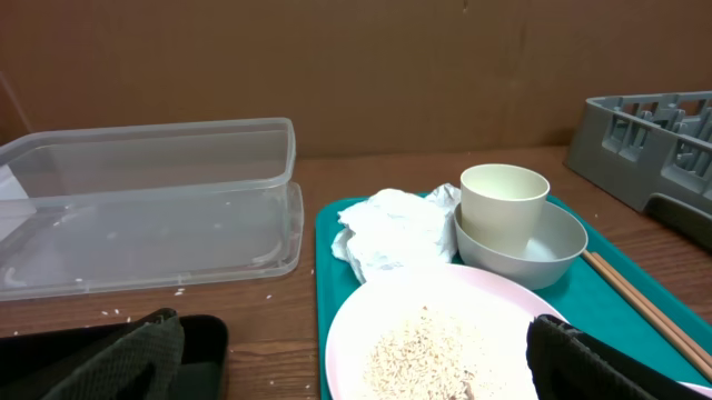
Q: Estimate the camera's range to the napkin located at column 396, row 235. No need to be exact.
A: 360mm
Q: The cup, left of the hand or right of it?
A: right
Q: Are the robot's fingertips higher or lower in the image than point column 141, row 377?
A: higher
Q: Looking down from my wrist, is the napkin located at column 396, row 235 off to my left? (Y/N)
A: N
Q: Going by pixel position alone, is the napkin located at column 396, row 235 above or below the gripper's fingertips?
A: above
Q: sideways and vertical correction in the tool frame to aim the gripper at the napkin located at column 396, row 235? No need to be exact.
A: right by 39mm; down by 117mm
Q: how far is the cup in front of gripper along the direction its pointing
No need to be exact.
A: 254mm
